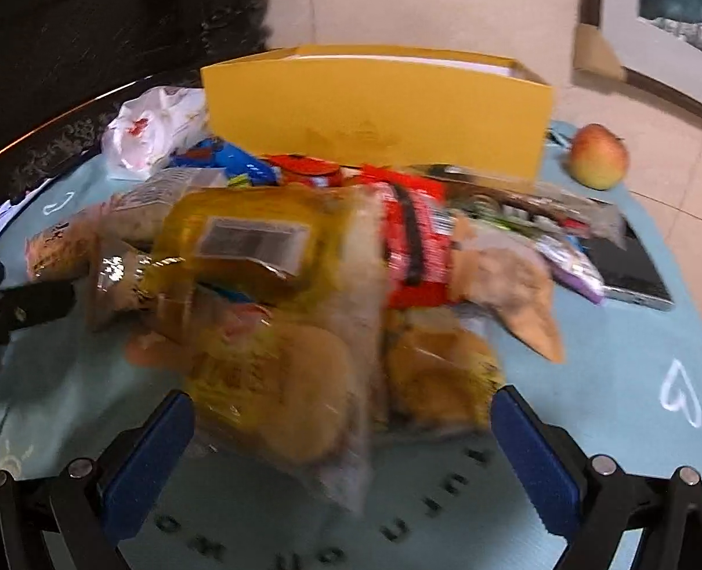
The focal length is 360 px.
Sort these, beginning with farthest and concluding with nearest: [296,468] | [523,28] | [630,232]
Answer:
[523,28] > [630,232] > [296,468]

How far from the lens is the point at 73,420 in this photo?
145 mm

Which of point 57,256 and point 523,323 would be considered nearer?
point 523,323

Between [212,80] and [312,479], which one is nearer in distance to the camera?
[312,479]

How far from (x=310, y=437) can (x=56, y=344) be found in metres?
0.211

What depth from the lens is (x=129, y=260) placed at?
0.619 feet

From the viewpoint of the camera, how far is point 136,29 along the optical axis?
0.389 metres

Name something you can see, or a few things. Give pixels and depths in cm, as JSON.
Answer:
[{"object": "yellow box", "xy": [376, 119], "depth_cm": 27.9}]

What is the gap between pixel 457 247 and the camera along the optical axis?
0.184 meters

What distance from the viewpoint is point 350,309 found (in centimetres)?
15.5

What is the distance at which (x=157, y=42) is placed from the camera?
44.3cm

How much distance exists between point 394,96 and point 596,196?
0.267m

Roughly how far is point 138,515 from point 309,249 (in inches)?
4.95

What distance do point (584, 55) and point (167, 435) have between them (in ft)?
2.206

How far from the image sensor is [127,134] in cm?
36.1

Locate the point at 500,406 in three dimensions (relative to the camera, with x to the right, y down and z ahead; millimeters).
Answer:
(47, 38, 100)

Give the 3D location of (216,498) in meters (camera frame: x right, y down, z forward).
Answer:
(-0.058, 0.092, 0.126)

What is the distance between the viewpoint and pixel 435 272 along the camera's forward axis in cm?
19.2
